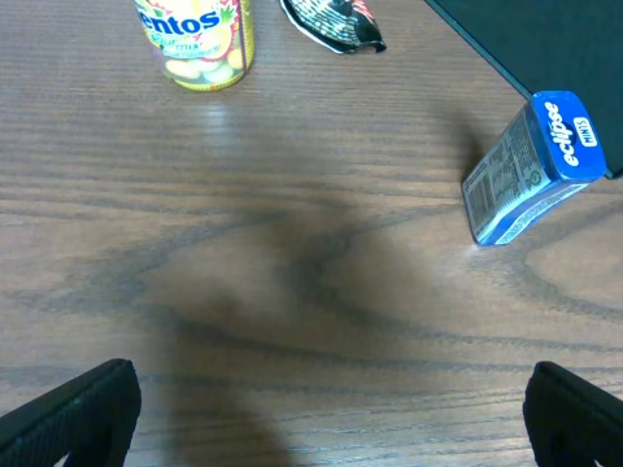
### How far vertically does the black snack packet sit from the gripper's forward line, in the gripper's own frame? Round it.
Up: 8 cm

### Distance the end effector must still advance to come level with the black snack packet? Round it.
21 cm

